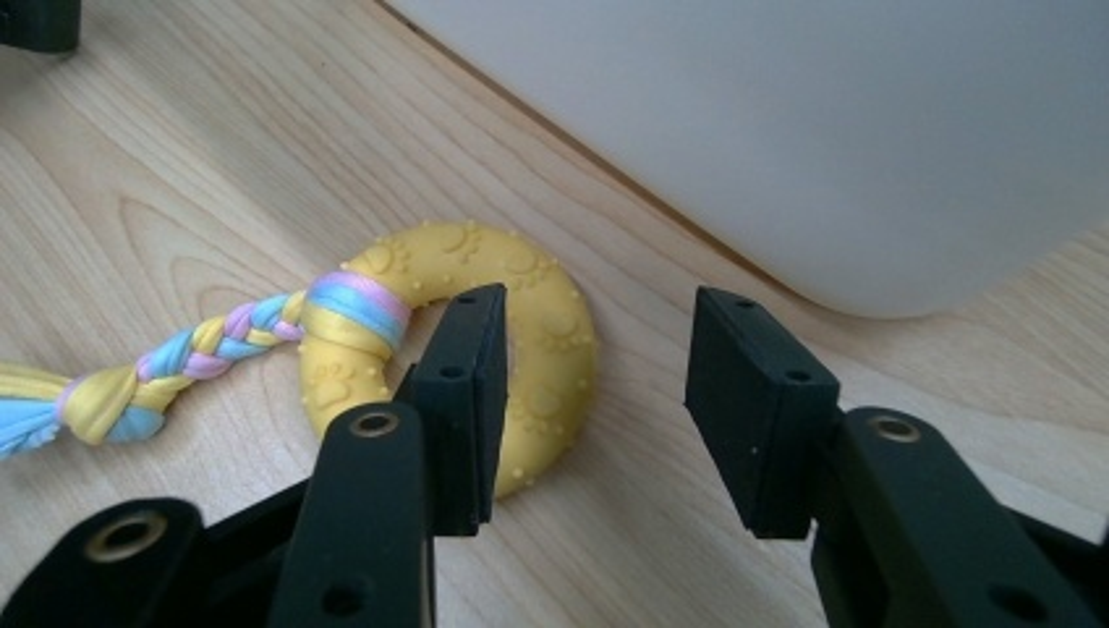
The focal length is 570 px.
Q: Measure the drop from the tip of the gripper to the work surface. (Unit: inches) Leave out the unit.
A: 1.3
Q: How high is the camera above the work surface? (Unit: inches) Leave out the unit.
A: 5.5
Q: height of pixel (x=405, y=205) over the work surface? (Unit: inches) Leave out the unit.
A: 0.0
